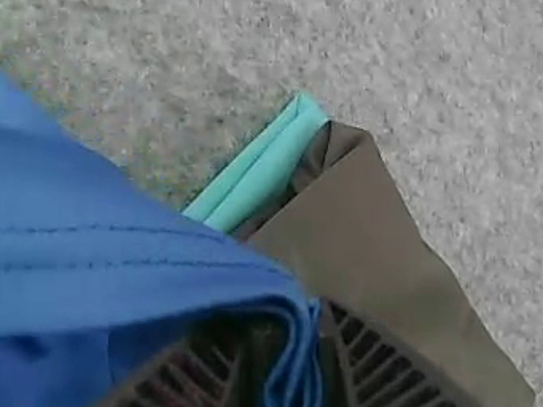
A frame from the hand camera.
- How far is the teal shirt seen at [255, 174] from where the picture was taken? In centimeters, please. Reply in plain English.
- The teal shirt seen at [255, 174] lies at roughly 28.6 centimeters from the camera.
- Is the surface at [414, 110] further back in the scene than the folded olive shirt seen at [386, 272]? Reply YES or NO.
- YES
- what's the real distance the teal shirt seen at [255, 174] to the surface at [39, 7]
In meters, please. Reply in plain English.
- The vector from the teal shirt seen at [255, 174] to the surface at [39, 7] has a length of 0.096 meters.
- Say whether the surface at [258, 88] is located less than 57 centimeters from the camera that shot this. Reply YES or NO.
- YES
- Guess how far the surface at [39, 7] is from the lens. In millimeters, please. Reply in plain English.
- The distance between the lens and the surface at [39, 7] is 258 millimeters.
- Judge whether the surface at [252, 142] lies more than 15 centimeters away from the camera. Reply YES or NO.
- YES
